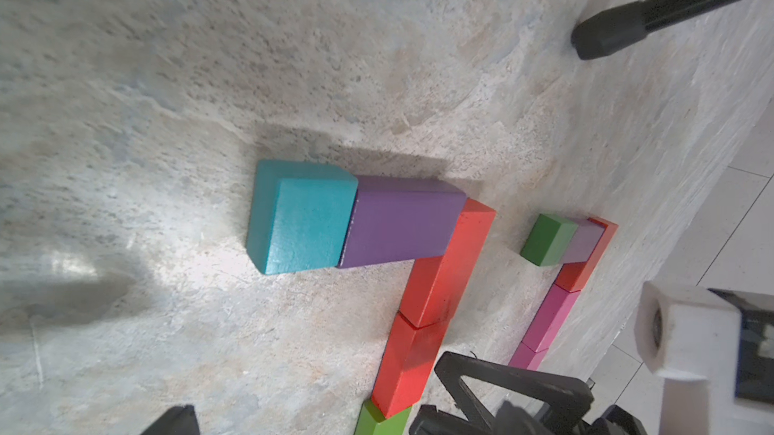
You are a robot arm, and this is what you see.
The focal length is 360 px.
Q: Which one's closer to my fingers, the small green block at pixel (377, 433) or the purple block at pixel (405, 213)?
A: I'd say the purple block.
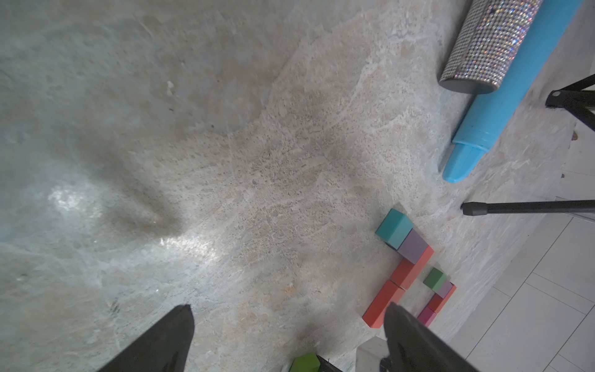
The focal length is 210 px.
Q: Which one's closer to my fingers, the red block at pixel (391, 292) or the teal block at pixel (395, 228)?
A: I'd say the teal block.
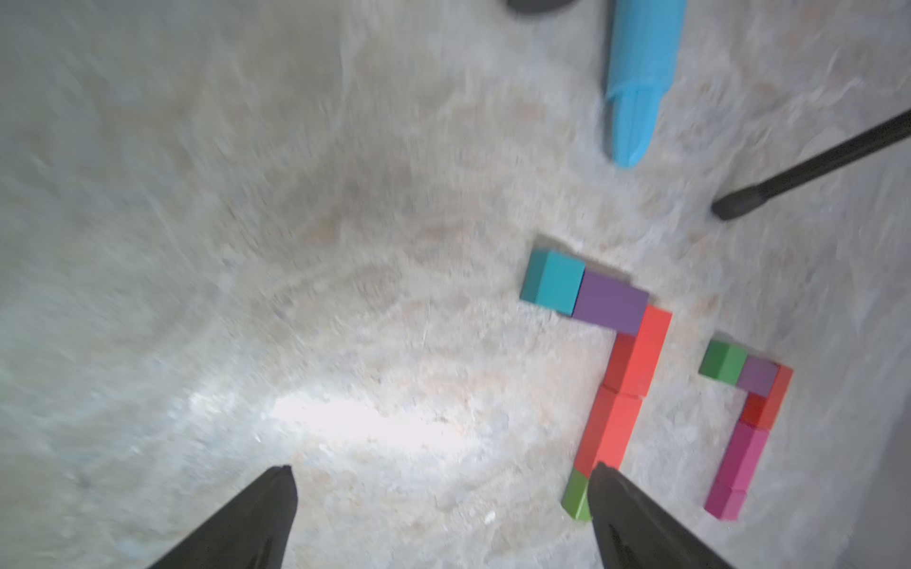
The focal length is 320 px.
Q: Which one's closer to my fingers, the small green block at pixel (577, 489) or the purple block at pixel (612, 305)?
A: I'd say the purple block.
